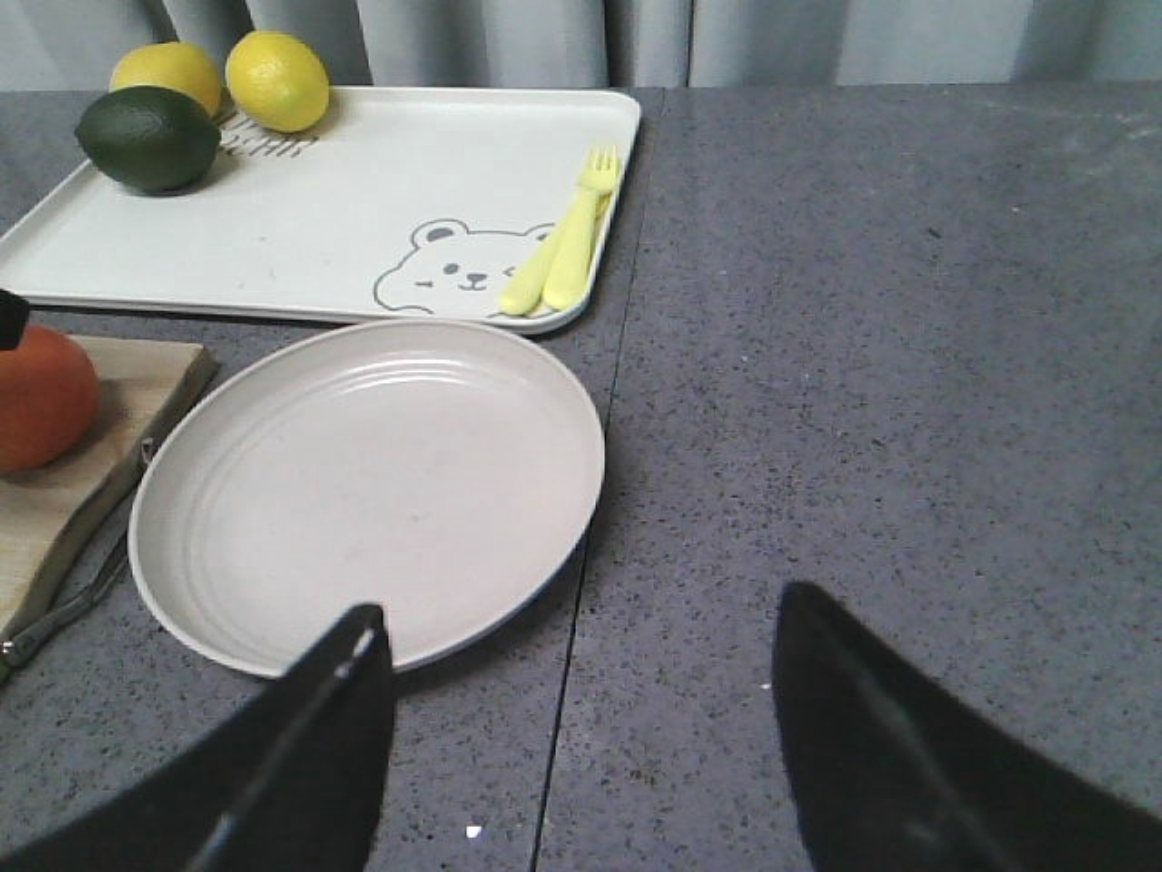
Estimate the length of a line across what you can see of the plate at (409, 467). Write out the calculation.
True size: about 19.1 cm
Edges: (132, 509), (600, 484)
Size in pixels = sqrt((600 - 132)^2 + (509 - 484)^2) = 469 px
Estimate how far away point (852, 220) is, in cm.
51.7
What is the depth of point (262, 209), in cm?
58.8
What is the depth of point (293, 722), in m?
0.087
